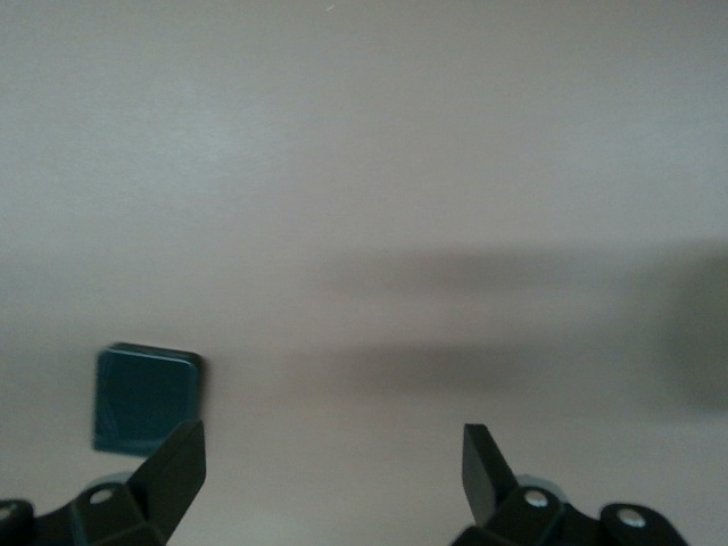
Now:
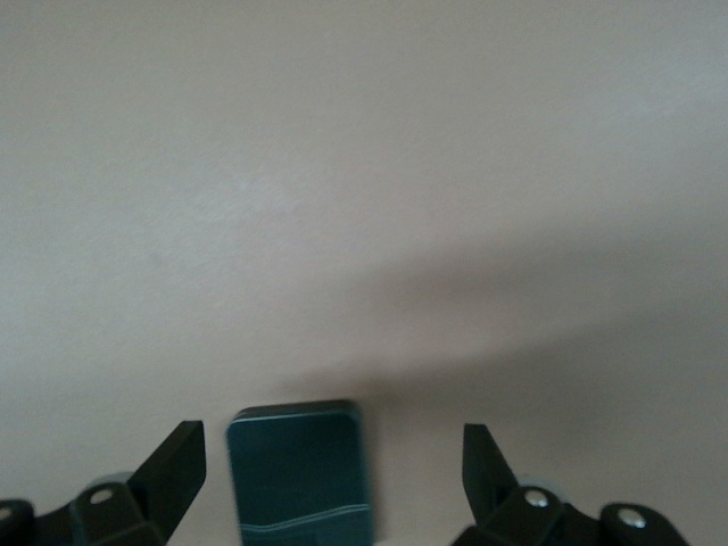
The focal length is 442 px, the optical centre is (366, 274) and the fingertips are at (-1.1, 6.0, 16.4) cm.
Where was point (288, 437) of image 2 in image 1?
[143, 371]
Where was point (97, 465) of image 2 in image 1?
out of view
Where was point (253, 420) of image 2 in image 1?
[121, 353]
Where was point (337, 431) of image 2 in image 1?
[177, 375]
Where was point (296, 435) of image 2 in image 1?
[150, 371]
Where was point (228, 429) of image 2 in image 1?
[99, 356]
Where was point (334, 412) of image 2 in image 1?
[181, 361]
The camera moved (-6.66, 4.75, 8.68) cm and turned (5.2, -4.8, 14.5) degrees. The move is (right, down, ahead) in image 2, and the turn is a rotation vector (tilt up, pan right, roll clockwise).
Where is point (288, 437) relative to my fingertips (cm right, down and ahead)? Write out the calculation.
In image 1: (143, 371)
Lens distortion: small
Without the rotation = (143, 371) rotated by (-5.2, 4.8, -14.5) degrees = (217, 458)
Shift in x = 217 - 288 = -71 px
Pixels from centre = 217 - 366 = -149 px
Depth = (focal length * move right - pixels from centre * move ahead) / shift = (442 * (-6.66) - (-149) * 8.68) / (-71) = (-2943.72 - (-1293.32)) / (-71) = -1650.4 / (-71) = 23.2 cm
Right of the camera = (x - centre x) * depth / focal length = (288 - 366) * 23.2 / 442 = -4.1 cm
Down from the camera = (y - centre y) * depth / focal length = (437 - 274) * 23.2 / 442 = 8.6 cm
From the fingertips = (right, down, depth) - fingertips = (-4.1, 8.6, 23.2) - (-1.1, 6.0, 16.4) = (-3.0, 2.6, 6.8) cm
Between the fingers? no
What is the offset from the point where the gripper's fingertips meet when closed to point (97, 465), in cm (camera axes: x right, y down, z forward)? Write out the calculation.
In image 1: out of view, so can't triangulate
Depth by eye: about 25.2 cm
Right of the camera: about -15.6 cm
Down from the camera: about 11.1 cm
From the fingertips = (right, down, depth) - fingertips = (-15.6, 11.1, 25.2) - (-1.1, 6.0, 16.4) = (-14.5, 5.1, 8.8) cm
Between the fingers? no
